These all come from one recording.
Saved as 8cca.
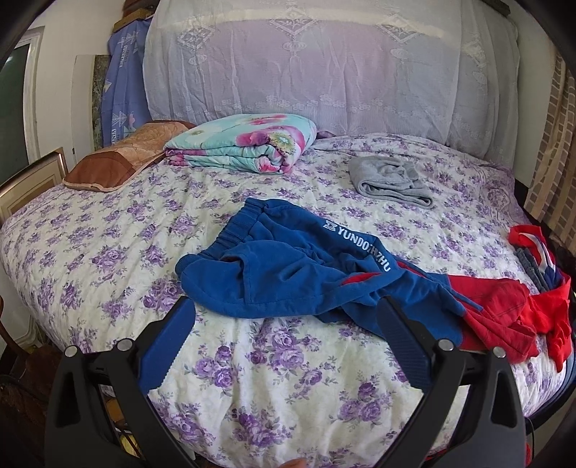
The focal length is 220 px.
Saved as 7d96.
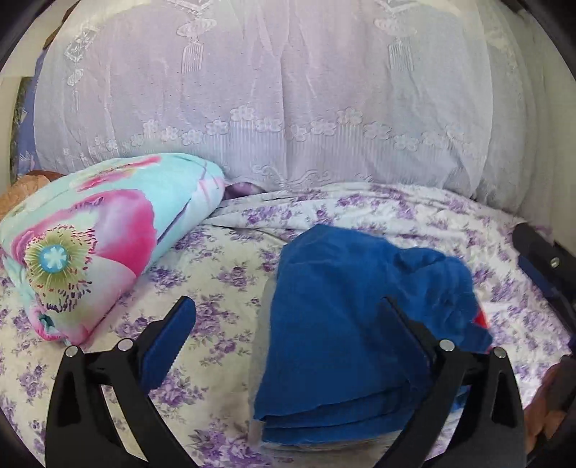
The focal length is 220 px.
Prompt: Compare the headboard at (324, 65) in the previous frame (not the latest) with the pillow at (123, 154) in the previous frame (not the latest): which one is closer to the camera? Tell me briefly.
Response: The pillow is nearer.

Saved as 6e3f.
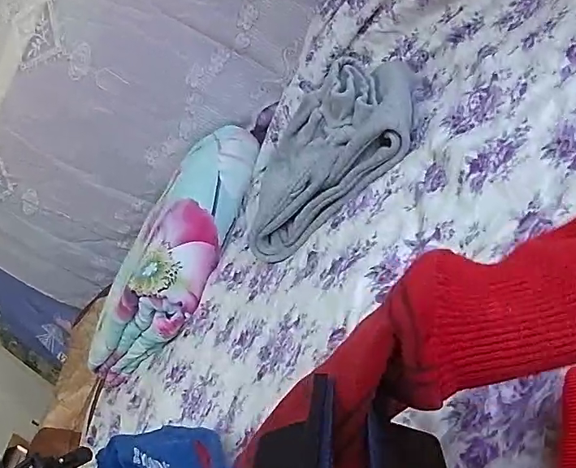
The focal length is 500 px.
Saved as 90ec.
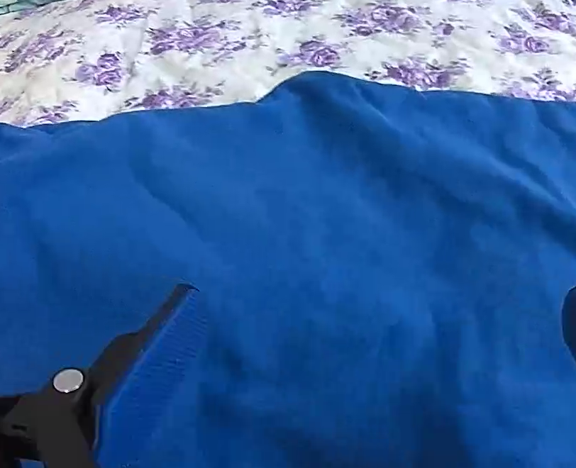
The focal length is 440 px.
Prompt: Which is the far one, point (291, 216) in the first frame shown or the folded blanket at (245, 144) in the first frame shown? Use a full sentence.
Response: The farther one is the folded blanket at (245, 144) in the first frame shown.

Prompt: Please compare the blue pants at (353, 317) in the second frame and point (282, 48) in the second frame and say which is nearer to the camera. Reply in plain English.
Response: The blue pants at (353, 317) in the second frame, it seems.

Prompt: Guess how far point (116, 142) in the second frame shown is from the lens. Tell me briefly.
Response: Estimated at 44.1 centimeters.

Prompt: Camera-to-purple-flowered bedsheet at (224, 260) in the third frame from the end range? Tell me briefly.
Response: About 33.7 centimeters from the camera.

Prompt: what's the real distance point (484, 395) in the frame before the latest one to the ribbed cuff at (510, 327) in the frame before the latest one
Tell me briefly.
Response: The distance is about 10.8 centimeters.

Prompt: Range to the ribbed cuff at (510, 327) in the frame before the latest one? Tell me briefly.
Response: Maybe 11.8 centimeters.

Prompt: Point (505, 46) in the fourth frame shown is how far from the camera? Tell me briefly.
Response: Estimated at 26.5 centimeters.

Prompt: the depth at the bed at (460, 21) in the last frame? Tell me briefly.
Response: Approximately 29.7 centimeters.

